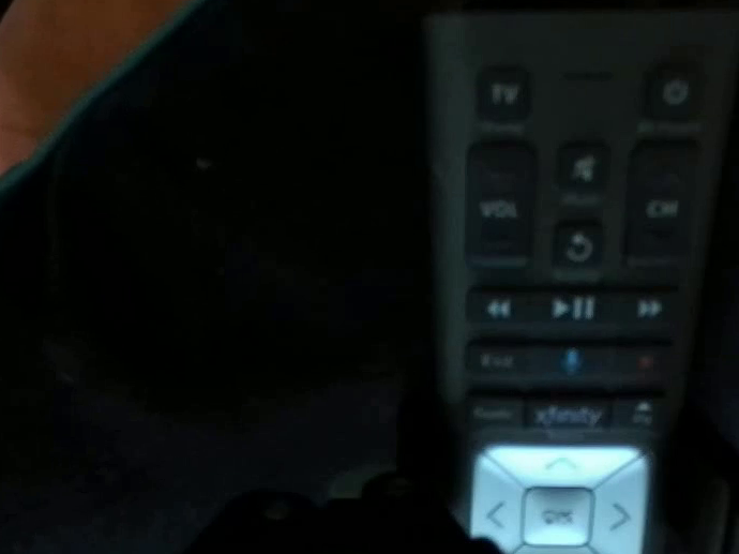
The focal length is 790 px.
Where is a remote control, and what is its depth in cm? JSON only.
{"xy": [579, 93], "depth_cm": 12.9}
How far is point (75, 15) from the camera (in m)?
0.28
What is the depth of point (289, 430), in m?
0.17
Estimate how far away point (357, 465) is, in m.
0.17
